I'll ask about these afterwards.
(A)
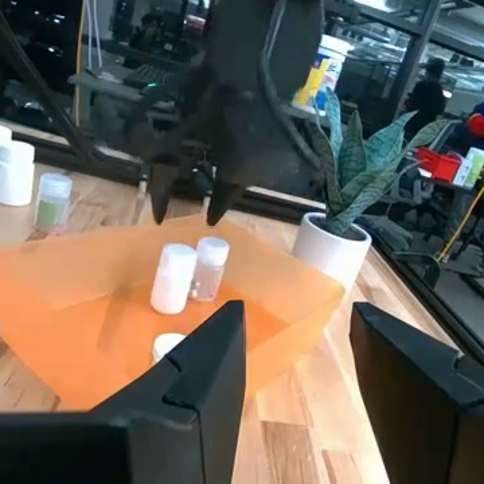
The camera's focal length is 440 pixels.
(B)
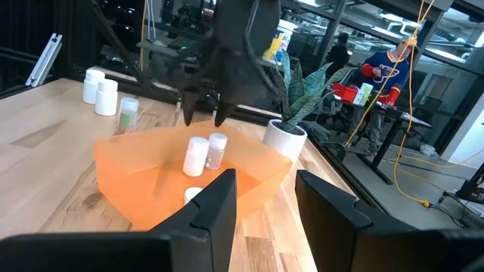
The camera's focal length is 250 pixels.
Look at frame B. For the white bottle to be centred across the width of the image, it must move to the right.
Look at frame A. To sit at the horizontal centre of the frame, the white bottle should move right.
